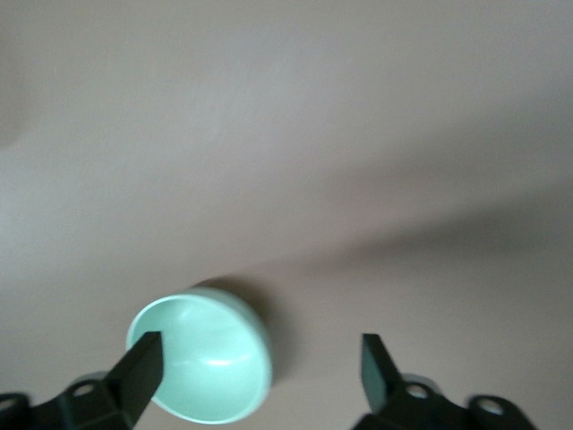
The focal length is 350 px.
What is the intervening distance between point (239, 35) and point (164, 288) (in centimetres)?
25.5

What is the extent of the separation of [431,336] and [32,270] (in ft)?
1.421

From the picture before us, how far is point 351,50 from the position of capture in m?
0.272

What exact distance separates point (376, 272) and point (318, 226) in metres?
0.068

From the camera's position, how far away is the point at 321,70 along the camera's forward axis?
0.917 feet

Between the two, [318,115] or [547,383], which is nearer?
[318,115]

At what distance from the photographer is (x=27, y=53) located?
0.325 metres

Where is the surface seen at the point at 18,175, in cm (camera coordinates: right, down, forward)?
(-28.5, -4.4, 36.2)

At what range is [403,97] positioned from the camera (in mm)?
273

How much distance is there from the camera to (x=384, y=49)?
267mm

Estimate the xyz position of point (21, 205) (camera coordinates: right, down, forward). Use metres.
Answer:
(-0.289, -0.012, 0.371)

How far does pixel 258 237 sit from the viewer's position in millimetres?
328

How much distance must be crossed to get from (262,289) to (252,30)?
0.762ft

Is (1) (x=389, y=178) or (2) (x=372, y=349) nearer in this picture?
(2) (x=372, y=349)

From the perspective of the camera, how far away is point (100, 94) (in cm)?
32.1

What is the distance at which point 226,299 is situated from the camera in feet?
1.052

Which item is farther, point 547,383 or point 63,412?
point 547,383

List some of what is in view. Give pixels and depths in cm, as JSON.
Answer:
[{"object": "green bowl", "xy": [201, 359], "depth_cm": 35.4}]
